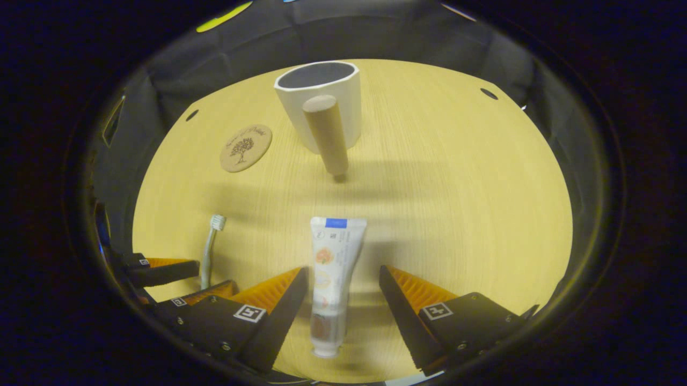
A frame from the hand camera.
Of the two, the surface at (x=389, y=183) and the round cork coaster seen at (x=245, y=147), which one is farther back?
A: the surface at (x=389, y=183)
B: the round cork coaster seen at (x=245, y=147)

B

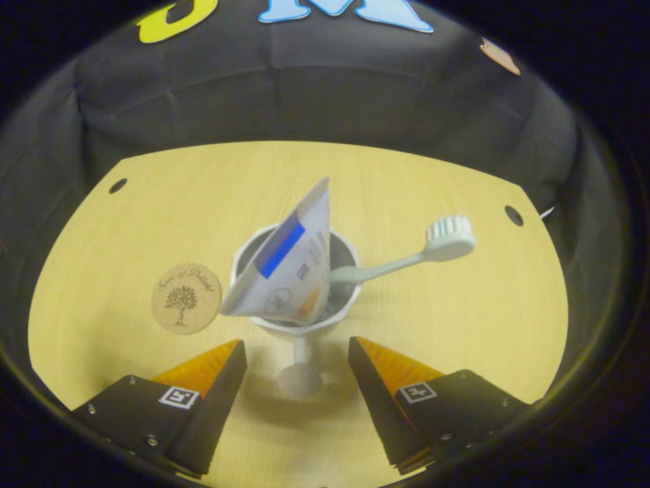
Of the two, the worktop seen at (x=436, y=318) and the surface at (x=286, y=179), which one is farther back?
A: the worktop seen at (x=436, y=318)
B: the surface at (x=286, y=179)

B

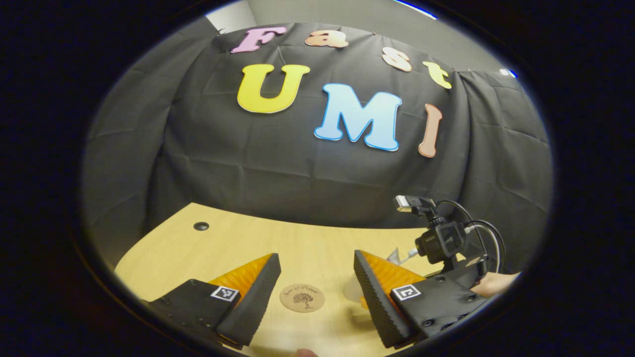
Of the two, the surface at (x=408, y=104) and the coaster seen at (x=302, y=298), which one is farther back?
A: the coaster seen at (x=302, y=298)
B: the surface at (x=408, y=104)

B

